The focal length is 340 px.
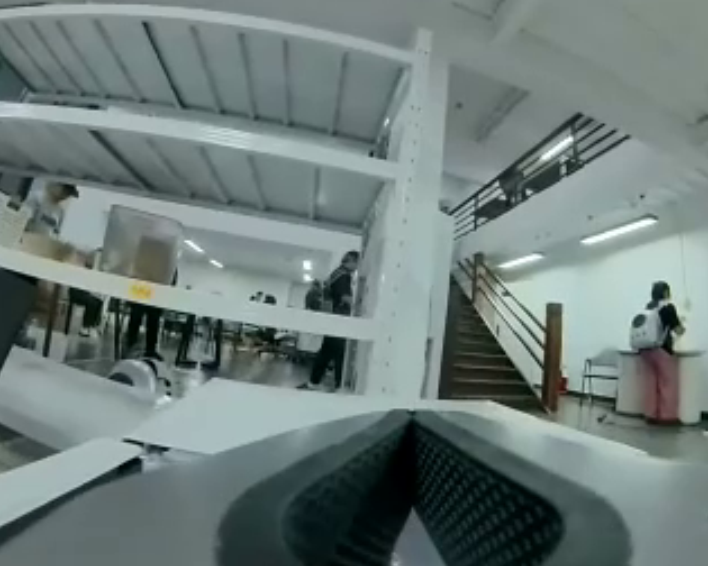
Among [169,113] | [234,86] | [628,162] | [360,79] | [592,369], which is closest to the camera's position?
[360,79]

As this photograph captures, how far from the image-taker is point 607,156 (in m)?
2.470

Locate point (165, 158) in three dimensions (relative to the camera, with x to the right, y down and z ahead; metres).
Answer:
(-0.621, -0.388, 1.006)

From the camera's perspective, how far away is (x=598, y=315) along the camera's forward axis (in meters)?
3.842

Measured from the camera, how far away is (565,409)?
3318mm

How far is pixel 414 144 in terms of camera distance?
0.861 meters

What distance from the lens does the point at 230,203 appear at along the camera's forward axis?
1.338 metres

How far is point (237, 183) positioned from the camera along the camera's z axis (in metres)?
1.131

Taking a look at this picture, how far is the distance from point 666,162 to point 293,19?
3.337 meters

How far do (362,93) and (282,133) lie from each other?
0.500 meters

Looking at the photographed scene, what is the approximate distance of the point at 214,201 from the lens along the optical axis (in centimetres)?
134.6

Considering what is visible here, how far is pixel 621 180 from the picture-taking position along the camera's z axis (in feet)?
8.989

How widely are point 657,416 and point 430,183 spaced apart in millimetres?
3441

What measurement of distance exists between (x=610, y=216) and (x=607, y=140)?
3.611ft

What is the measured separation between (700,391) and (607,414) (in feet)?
3.333

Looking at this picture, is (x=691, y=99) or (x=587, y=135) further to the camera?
(x=587, y=135)

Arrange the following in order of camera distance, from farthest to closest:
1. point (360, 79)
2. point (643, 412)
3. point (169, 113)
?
1. point (643, 412)
2. point (169, 113)
3. point (360, 79)

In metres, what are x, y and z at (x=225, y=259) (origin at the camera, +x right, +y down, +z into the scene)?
(-1.961, -0.339, 5.117)

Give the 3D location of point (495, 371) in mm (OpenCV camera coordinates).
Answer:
(1596, 1051, 3632)

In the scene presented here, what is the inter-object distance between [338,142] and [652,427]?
11.609 ft

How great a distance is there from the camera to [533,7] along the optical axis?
4.095ft

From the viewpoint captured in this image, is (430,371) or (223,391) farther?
(430,371)

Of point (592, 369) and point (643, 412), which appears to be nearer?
point (643, 412)
